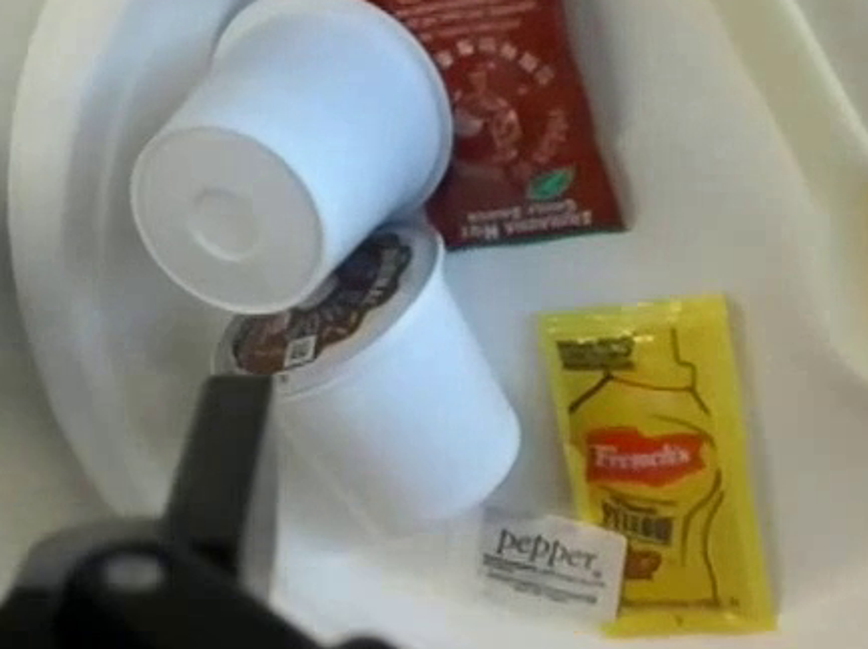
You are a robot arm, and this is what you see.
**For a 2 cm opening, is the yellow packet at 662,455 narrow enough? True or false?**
False

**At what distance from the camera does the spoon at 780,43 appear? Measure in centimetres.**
25.7 cm

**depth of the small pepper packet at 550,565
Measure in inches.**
12.6 in

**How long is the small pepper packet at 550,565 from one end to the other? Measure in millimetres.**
32 mm

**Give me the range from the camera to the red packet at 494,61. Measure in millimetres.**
273 mm

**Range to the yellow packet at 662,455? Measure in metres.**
0.305 m

